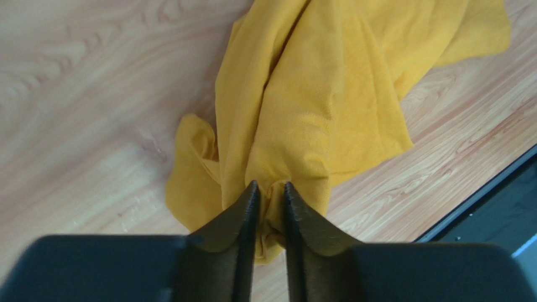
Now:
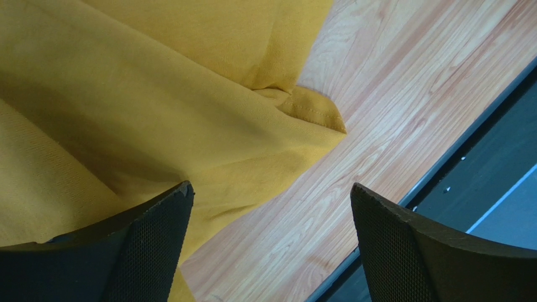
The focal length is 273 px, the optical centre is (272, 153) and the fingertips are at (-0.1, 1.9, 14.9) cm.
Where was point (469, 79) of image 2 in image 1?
[479, 154]
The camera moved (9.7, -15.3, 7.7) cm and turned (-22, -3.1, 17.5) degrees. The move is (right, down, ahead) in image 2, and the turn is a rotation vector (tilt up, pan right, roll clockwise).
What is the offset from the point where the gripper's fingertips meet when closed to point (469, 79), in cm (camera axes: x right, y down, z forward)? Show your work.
Match in image 1: (479, 154)
Lens distortion: small
Corrected for the turn = (479, 154) rotated by (22, 3.1, -17.5) degrees = (504, -37)
Disparity in y = -37 - 79 = -116 px
Pixels from centre = -37 - 153 = -190 px
Depth = (focal length * move down - pixels from centre * move ahead) / disparity = (273 * (-15.3) - (-190) * 7.7) / (-116) = (-4176.9 - (-1463)) / (-116) = -2713.9 / (-116) = 23.4 cm
Right of the camera ≈ 17.1 cm
Down from the camera ≈ -6.4 cm
Offset = (right, down, depth) - fingertips = (17.1, -6.4, 23.4) - (-0.1, 1.9, 14.9) = (17.2, -8.3, 8.5) cm
Between the fingers? no
